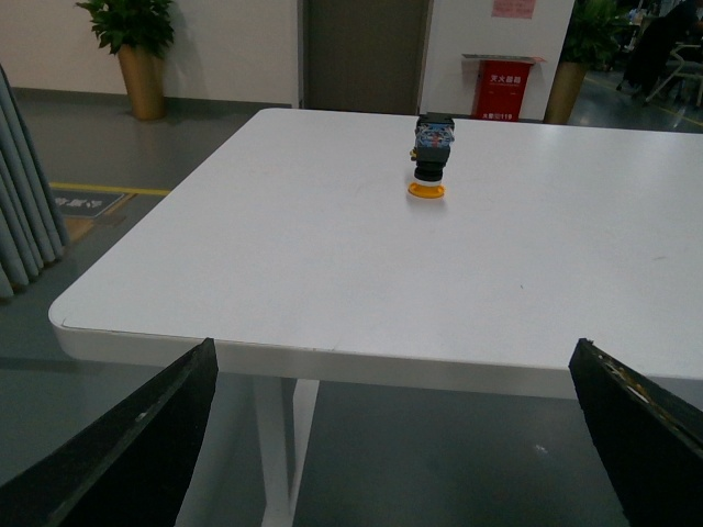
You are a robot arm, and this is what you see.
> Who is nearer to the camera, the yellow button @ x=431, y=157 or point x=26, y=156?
It's the yellow button @ x=431, y=157.
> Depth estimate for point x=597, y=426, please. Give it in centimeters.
9.0 cm.
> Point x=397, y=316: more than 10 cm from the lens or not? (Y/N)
Y
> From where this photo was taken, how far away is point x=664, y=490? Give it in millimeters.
It's roughly 74 mm from the lens.
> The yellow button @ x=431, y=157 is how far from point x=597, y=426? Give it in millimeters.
Close to 389 mm.
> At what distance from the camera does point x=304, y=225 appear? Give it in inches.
The depth is 15.7 in.
